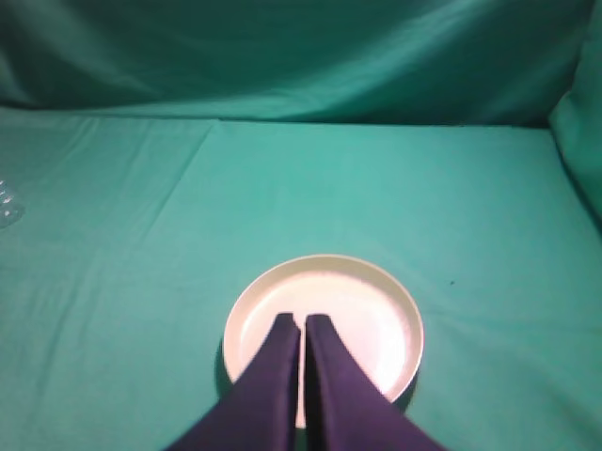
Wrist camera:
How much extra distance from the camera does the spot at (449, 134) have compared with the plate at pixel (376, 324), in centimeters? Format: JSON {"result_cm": 26}
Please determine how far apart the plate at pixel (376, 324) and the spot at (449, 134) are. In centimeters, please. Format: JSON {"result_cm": 38}
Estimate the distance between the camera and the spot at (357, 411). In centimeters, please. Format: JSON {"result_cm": 7}
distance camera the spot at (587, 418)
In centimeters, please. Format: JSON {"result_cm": 38}
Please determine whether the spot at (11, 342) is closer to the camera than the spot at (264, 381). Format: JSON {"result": false}
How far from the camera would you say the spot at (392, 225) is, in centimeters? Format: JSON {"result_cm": 57}
